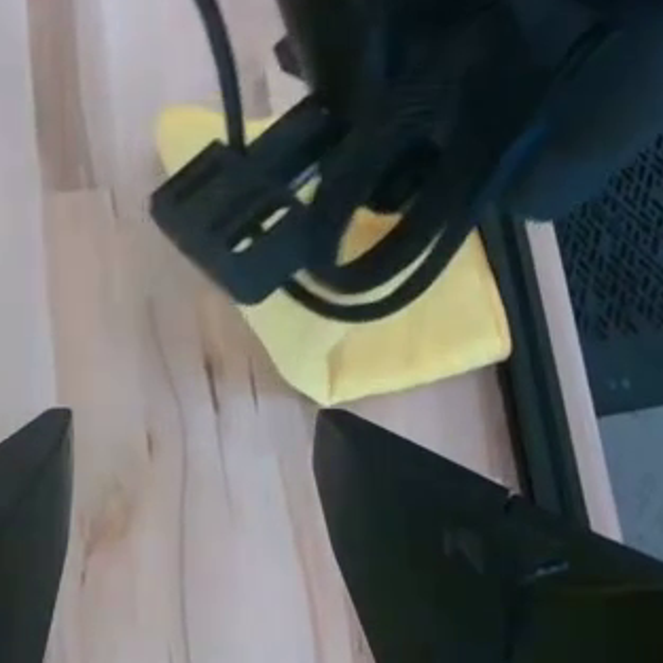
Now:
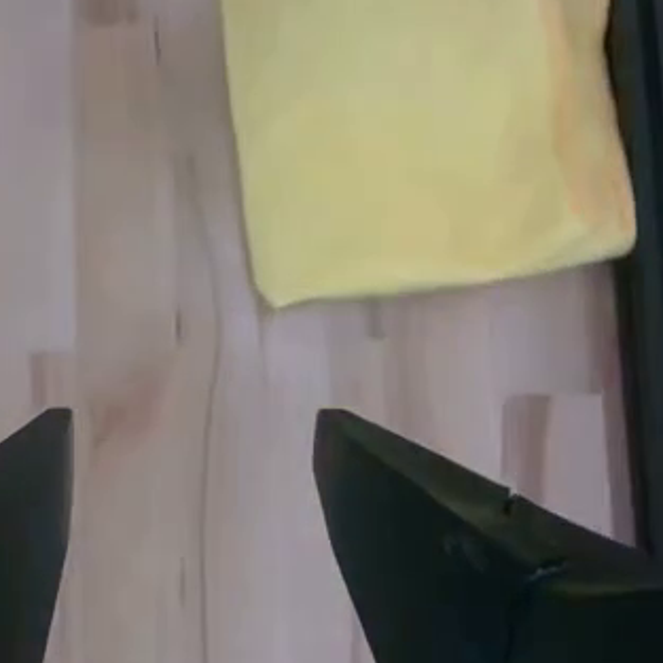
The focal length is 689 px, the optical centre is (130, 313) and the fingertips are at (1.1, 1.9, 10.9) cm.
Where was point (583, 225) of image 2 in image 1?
[474, 338]
